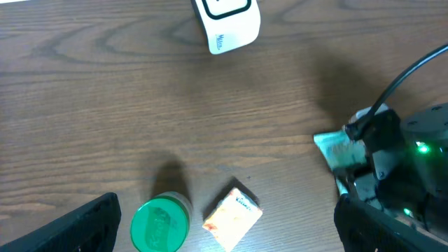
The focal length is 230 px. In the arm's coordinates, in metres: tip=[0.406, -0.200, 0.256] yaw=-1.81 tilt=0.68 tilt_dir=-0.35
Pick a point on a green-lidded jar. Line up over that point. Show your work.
Green-lidded jar: at (162, 217)
Spot straight below the gripper: (209, 185)
Gap right in the image ≈ -0.054 m
Gap up in the image ≈ -0.033 m
Image right, in the arm's axes = (cos(yaw), sin(yaw)) = (cos(-1.81), sin(-1.81)) = (-0.237, -0.972)
Image up, in the arm's axes = (-sin(yaw), cos(yaw)) = (0.972, -0.237)
Move = gap right × image right + gap up × image up = -0.054 × (-0.237, -0.972) + (-0.033) × (0.972, -0.237) = (-0.019, 0.060) m
Goal = tip + move = (0.406, -0.200) + (-0.019, 0.060) = (0.387, -0.140) m
Length of the move = √((-0.019)² + 0.060²) = 0.063 m
Lined up to begin with (within 0.02 m)? 0.063 ≥ 0.02, so no
